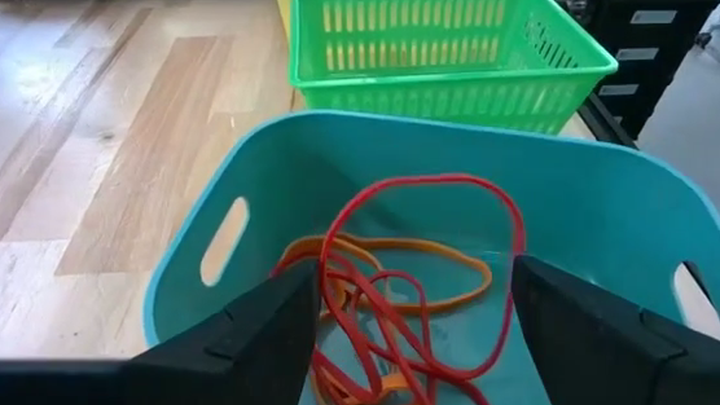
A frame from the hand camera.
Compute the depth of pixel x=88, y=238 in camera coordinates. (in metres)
0.194

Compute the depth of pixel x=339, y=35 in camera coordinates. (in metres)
0.264

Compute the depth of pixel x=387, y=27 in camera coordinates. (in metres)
0.264

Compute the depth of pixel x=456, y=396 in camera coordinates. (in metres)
0.140

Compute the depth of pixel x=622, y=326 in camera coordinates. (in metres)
0.067

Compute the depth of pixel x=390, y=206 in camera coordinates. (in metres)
0.173

